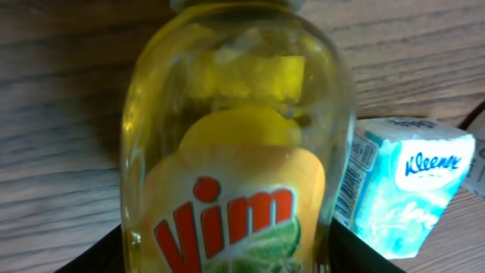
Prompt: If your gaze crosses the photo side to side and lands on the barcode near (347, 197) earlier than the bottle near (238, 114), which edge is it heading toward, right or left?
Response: left

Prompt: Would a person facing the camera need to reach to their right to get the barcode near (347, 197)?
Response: no

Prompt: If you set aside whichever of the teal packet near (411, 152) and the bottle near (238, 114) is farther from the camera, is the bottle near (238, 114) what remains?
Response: yes

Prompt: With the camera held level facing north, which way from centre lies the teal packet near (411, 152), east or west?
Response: east

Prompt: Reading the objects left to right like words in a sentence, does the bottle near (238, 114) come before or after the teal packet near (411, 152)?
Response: before

